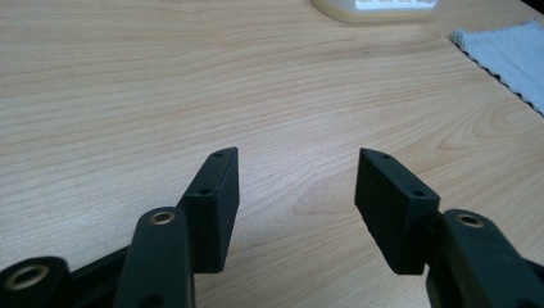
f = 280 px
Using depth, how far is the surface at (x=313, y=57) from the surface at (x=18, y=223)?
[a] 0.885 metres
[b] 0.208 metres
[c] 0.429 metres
b
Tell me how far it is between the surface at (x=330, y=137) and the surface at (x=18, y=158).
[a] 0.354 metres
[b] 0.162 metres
b
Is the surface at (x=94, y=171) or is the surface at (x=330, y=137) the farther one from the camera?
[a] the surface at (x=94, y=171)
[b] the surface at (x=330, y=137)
b
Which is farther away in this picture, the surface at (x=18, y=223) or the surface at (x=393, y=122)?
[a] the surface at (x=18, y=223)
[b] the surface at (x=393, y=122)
b
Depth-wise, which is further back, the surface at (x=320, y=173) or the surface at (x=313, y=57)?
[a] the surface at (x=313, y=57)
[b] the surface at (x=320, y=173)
a
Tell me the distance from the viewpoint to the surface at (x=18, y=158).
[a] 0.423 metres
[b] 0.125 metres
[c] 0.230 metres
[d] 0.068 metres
b
